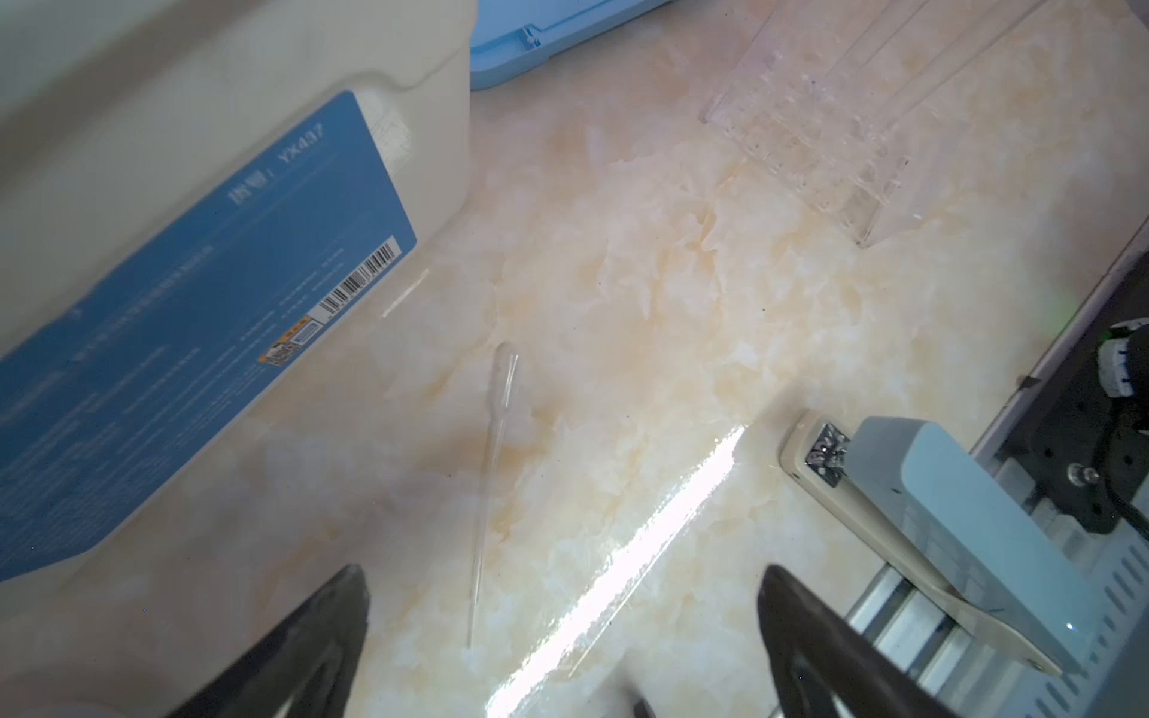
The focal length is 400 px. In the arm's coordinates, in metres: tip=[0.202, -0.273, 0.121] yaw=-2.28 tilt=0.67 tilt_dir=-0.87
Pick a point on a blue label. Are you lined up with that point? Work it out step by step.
Blue label: at (133, 377)
Spot straight below the gripper: (528, 511)
Error right in the picture ≈ -0.120 m
Error up in the picture ≈ 0.050 m
Picture right, in the arm's axes = (cos(yaw), sin(yaw)) = (cos(-2.28), sin(-2.28)) = (-0.651, -0.759)
Picture up, in the arm's axes = (-sin(yaw), cos(yaw)) = (0.759, -0.651)
Move = error right · picture right + error up · picture up = -0.120 · (-0.651, -0.759) + 0.050 · (0.759, -0.651) = (0.116, 0.059) m
Goal = tip + move = (0.202, -0.273) + (0.116, 0.059) = (0.318, -0.214) m
Length of the move = √(0.116² + 0.059²) = 0.130 m
Lined up (within 0.02 m)? 0.130 ≥ 0.02, so no
